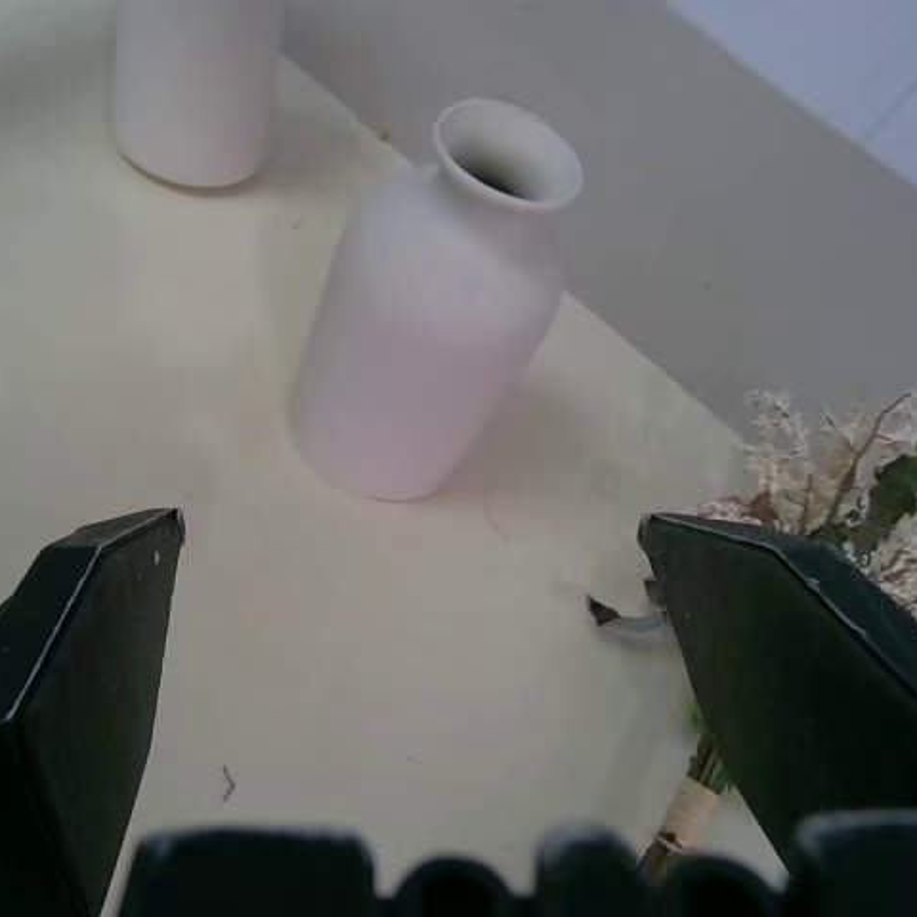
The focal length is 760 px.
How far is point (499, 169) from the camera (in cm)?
23.8
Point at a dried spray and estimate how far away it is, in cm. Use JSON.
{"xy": [858, 486], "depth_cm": 29.8}
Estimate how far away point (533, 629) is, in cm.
30.4
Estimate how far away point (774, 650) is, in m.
0.075
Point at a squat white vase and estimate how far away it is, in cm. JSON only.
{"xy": [430, 327], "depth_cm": 23.8}
